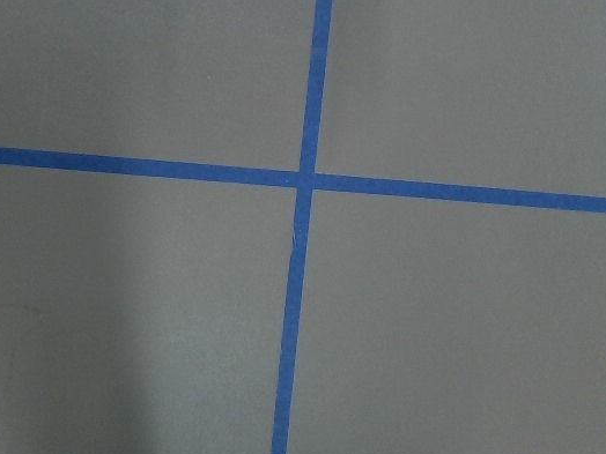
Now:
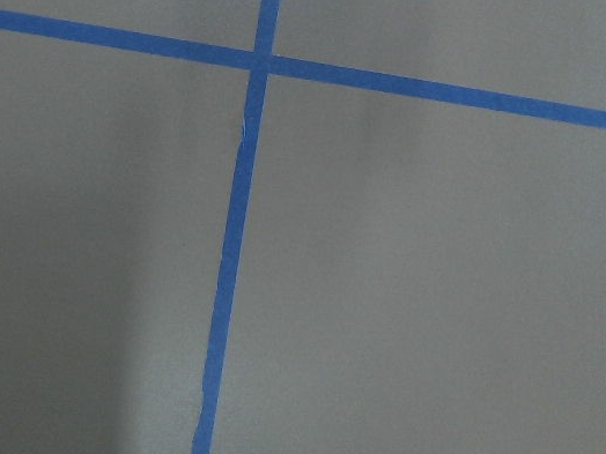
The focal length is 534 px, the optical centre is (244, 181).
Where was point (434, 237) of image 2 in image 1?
[463, 318]
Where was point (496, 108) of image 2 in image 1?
[514, 202]
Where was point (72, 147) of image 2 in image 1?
[145, 268]
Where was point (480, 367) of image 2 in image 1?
[505, 424]
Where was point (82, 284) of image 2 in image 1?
[163, 384]
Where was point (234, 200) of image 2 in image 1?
[288, 302]
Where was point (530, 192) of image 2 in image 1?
[545, 273]
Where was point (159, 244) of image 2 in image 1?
[226, 344]
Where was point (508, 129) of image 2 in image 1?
[524, 220]
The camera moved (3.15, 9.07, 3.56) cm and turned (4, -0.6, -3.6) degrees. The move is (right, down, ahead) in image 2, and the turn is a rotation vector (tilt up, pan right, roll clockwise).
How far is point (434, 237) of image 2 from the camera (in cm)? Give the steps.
In image 1: (463, 318)
Lens distortion: small
Corrected for the turn = (463, 318) rotated by (-4, 0.6, 3.6) degrees = (464, 373)
Disparity in y = 373 - 237 = 136 px
Pixels from centre = 373 - 181 = 192 px
Depth = (focal length * move down - pixels from centre * move ahead) / disparity = (534 * 9.07 - 192 * 3.56) / 136 = (4843.38 - 683.52) / 136 = 4159.86 / 136 = 30.6 cm
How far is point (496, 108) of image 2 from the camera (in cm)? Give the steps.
In image 1: (514, 202)
Lens distortion: small
Corrected for the turn = (514, 202) rotated by (-4, 0.6, 3.6) degrees = (520, 257)
Disparity in y = 257 - 108 = 149 px
Pixels from centre = 257 - 181 = 76 px
Depth = (focal length * move down - pixels from centre * move ahead) / disparity = (534 * 9.07 - 76 * 3.56) / 149 = (4843.38 - 270.56) / 149 = 4572.82 / 149 = 30.7 cm
